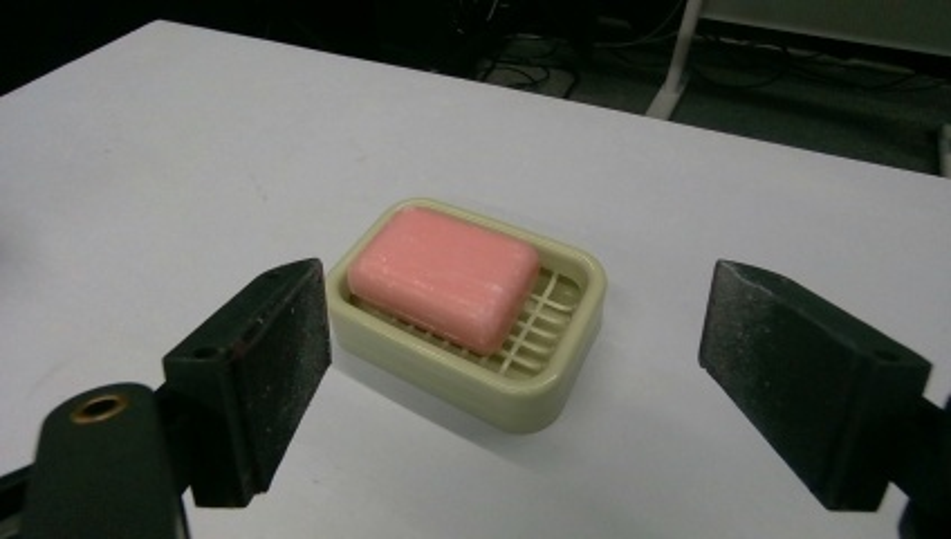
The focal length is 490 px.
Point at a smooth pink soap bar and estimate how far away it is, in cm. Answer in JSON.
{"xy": [440, 272], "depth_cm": 21.5}
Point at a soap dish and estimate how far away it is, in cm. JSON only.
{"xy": [510, 387], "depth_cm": 19.1}
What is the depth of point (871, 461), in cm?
6.8
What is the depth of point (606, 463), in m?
0.201
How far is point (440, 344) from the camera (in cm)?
22.1
